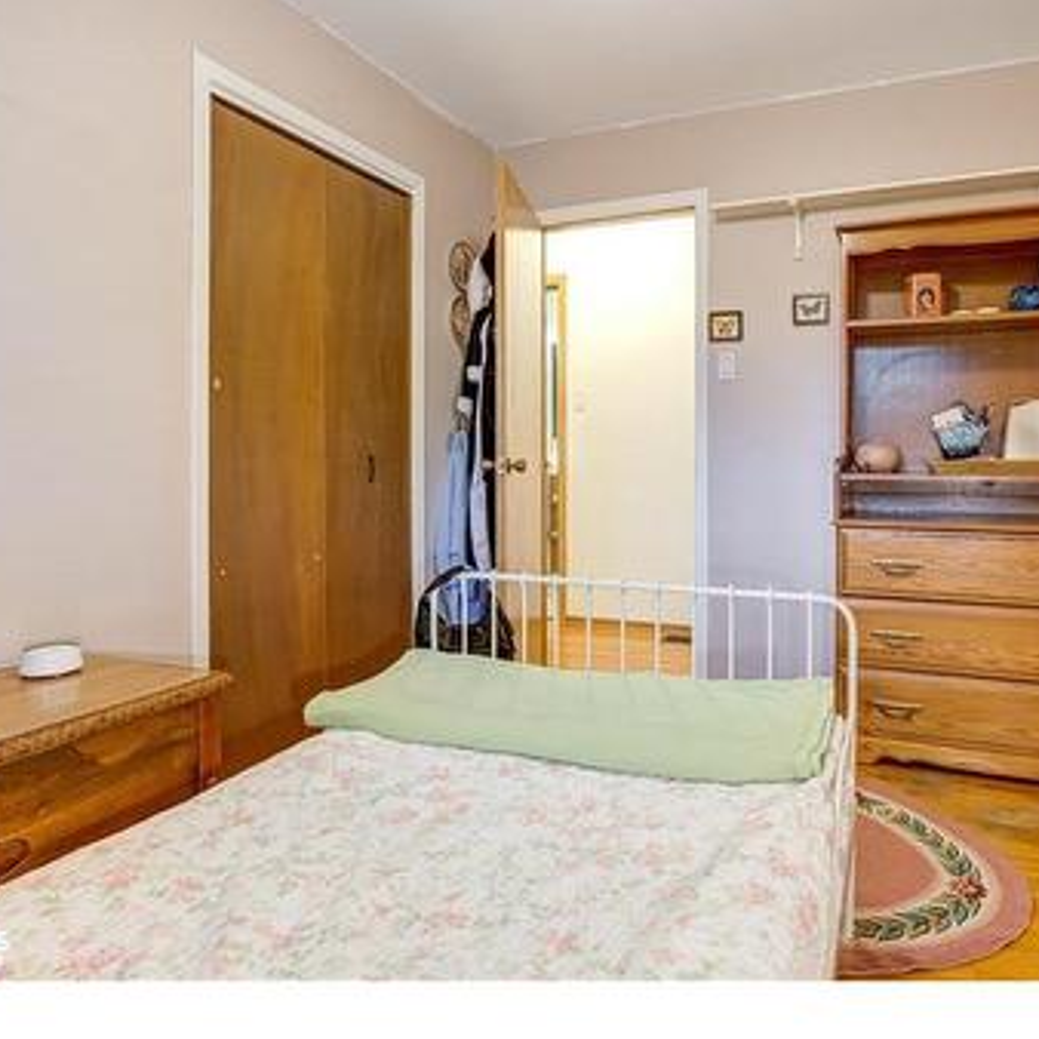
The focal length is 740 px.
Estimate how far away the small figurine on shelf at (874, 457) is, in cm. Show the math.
Edges: (852, 457), (903, 457)
Actual span: about 18.6 cm
Span in pixels = 903 - 852 = 51 px
Depth = focal length * actual span / span in pixels = 740 * 18.6 / 51 = 269.9 cm
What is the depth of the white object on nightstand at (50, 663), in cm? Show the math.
Edges: (17, 666), (84, 657)
Actual span: about 13.8 cm
Span in pixels = sqrt((84 - 17)^2 + (666 - 657)^2) = 68 px
Depth = focal length * actual span / span in pixels = 740 * 13.8 / 68 = 150.2 cm
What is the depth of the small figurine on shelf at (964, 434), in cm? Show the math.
Edges: (930, 430), (991, 430)
Actual span: about 21.8 cm
Span in pixels = 991 - 930 = 61 px
Depth = focal length * actual span / span in pixels = 740 * 21.8 / 61 = 264.5 cm
